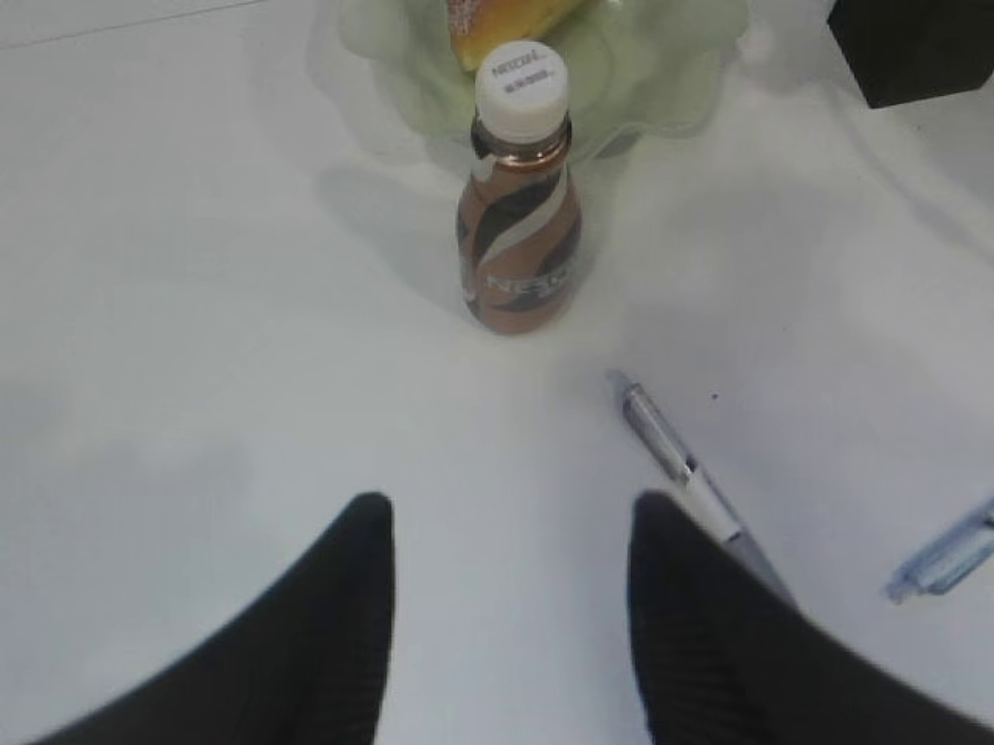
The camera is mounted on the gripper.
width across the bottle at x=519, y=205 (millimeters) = 43
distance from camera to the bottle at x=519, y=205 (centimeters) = 29.9
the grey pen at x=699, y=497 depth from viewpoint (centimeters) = 36.1
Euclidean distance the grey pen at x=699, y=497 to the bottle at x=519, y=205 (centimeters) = 16.5
